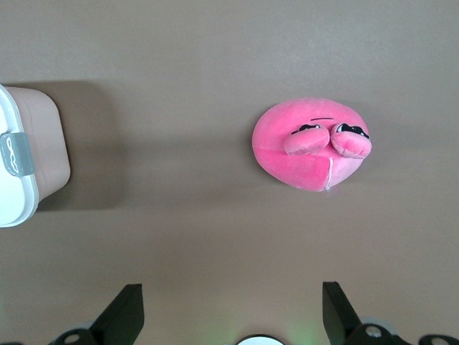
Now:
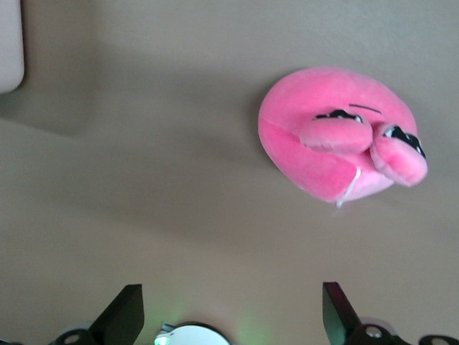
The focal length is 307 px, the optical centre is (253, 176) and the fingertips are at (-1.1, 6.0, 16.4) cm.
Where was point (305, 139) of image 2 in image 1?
[288, 149]
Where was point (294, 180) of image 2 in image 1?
[291, 183]
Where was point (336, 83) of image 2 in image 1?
[298, 108]
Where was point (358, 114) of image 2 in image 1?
[317, 124]
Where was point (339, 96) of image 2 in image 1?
[302, 116]
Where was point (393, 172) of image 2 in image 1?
[350, 152]
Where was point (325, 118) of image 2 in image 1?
[297, 132]
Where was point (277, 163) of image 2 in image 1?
[276, 175]
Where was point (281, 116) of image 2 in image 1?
[269, 142]
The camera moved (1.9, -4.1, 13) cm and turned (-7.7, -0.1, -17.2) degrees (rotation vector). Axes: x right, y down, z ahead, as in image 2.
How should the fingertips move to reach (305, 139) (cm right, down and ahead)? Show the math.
Match in image 1: (288, 149)
Lens distortion: small
With the camera's turn undone = (288, 149) rotated by (7.7, 0.1, 17.2) degrees = (302, 119)
Disparity in y = 119 - 139 = -20 px
Pixels from centre = 119 - 176 = -57 px
Depth = (focal length * move down - pixels from centre * move ahead) / disparity = (307 * (-4.1) - (-57) * 13) / (-20) = (-1258.7 - (-741)) / (-20) = -517.7 / (-20) = 25.9 cm
Right of the camera = (x - centre x) * depth / focal length = (305 - 253) * 25.9 / 307 = 4.4 cm
Down from the camera = (y - centre y) * depth / focal length = (139 - 176) * 25.9 / 307 = -3.1 cm
From the fingertips = (right, down, depth) - fingertips = (4.4, -3.1, 25.9) - (-1.1, 6.0, 16.4) = (5.5, -9.1, 9.5) cm
Is that point where the fingertips would close? no
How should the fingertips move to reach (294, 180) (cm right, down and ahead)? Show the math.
Match in image 1: (291, 183)
Lens distortion: small
With the camera's turn undone = (291, 183) rotated by (7.7, 0.1, 17.2) degrees = (294, 153)
Disparity in y = 153 - 180 = -27 px
Pixels from centre = 153 - 176 = -23 px
Depth = (focal length * move down - pixels from centre * move ahead) / disparity = (307 * (-4.1) - (-23) * 13) / (-27) = (-1258.7 - (-299)) / (-27) = -959.7 / (-27) = 35.5 cm
Right of the camera = (x - centre x) * depth / focal length = (294 - 253) * 35.5 / 307 = 4.7 cm
Down from the camera = (y - centre y) * depth / focal length = (180 - 176) * 35.5 / 307 = 0.5 cm
From the fingertips = (right, down, depth) - fingertips = (4.7, 0.5, 35.5) - (-1.1, 6.0, 16.4) = (5.8, -5.5, 19.1) cm
Is that point where the fingertips would close? no
